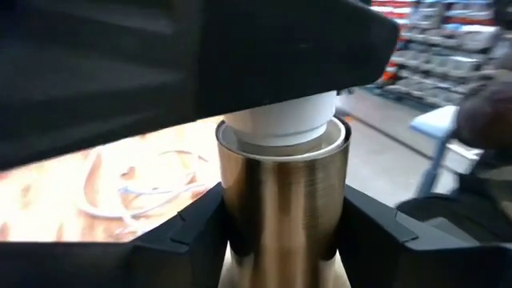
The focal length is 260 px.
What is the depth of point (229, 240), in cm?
8.7
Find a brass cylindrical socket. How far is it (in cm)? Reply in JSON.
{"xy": [285, 189], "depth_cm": 6.9}
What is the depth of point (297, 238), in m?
0.076
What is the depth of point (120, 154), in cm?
33.9
